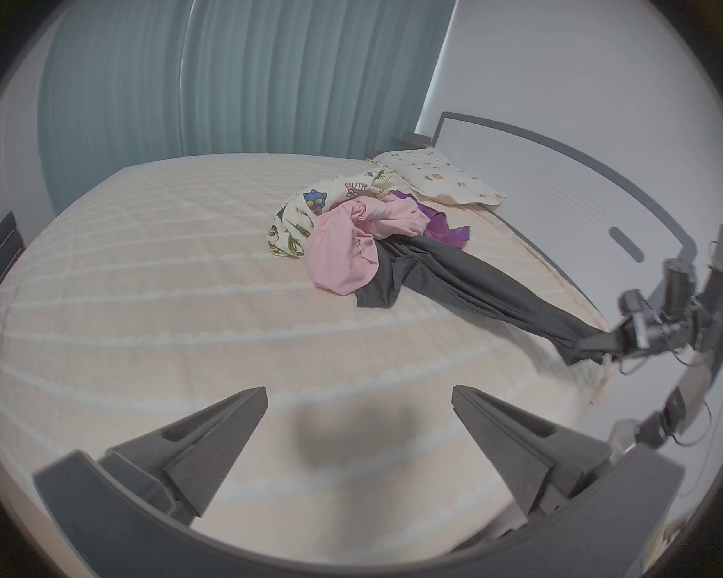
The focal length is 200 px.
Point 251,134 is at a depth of 1.05 meters.
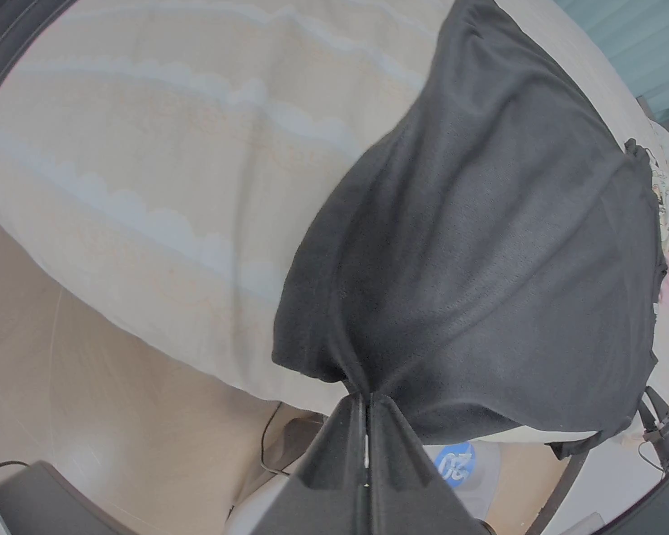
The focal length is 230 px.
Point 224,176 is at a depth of 0.10 meters.
